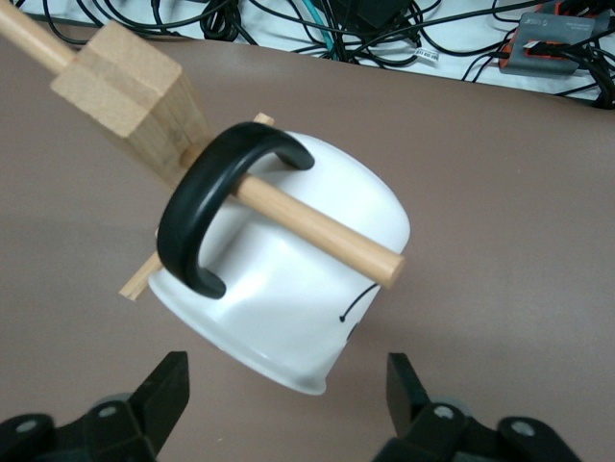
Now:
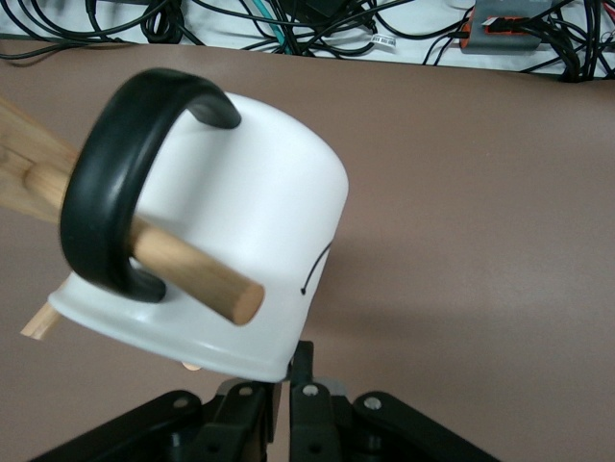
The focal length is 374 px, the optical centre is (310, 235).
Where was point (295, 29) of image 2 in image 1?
[344, 37]
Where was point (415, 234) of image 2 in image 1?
[444, 241]
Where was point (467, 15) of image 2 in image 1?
[508, 37]
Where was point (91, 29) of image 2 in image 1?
[153, 22]
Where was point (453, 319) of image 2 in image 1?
[474, 324]
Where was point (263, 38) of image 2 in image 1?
[312, 43]
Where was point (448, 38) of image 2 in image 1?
[488, 58]
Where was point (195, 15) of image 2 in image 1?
[249, 16]
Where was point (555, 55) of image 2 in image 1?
[591, 81]
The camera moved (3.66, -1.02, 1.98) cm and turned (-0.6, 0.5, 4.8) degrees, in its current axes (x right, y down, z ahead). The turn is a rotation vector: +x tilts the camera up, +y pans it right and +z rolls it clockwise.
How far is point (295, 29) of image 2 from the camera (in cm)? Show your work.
In image 1: (344, 37)
Lens distortion: small
With the camera's turn undone = (344, 37) rotated by (0.6, -0.5, -4.8) degrees = (324, 30)
Disparity in x = 324 - 295 = 29 px
Pixels from centre = 324 - 310 = 14 px
Depth = (focal length · move right - pixels from centre · move ahead) / disparity = (374 · 3.66 - 14 · 1.98) / 29 = (1368.84 - 27.72) / 29 = 1341.12 / 29 = 46.2 cm
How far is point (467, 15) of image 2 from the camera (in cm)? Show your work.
In image 1: (508, 37)
Lens distortion: small
With the camera's turn undone = (508, 37) rotated by (0.6, -0.5, -4.8) degrees = (488, 17)
Disparity in x = 488 - 467 = 21 px
Pixels from centre = 488 - 310 = 178 px
Depth = (focal length · move right - pixels from centre · move ahead) / disparity = (374 · 3.66 - 178 · 1.98) / 21 = (1368.84 - 352.44) / 21 = 1016.4 / 21 = 48.4 cm
